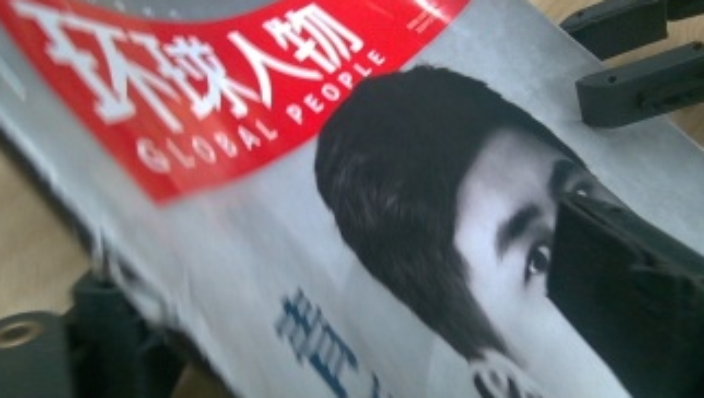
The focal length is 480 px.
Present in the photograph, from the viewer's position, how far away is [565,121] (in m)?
0.184

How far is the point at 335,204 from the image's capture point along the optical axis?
0.121m

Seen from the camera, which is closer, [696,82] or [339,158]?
[339,158]

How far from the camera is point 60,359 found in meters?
0.056

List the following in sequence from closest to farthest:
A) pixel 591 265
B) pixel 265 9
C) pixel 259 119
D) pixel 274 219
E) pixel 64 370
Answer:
pixel 64 370 → pixel 591 265 → pixel 274 219 → pixel 259 119 → pixel 265 9

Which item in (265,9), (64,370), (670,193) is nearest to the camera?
(64,370)

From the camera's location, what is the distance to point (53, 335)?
59 millimetres

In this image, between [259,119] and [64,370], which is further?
[259,119]

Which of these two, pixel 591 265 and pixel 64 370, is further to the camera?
pixel 591 265

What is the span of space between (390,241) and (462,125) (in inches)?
2.54

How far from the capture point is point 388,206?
128 mm

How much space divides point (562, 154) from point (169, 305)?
0.150 m

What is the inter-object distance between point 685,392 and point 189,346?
0.072 m

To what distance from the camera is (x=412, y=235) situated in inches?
4.92

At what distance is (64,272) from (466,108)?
0.441 feet

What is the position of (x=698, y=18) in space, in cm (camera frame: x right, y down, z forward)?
(20.8, -10.9, 29.2)

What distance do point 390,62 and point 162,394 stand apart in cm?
13.3

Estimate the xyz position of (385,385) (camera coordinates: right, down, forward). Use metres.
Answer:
(0.007, 0.037, 0.094)

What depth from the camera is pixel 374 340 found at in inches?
3.92

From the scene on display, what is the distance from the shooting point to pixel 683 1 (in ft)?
0.638

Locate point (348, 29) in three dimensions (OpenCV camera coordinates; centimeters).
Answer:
(-0.1, -6.1, 17.1)

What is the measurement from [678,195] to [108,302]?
20.1 centimetres

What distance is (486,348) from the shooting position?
4.34 inches
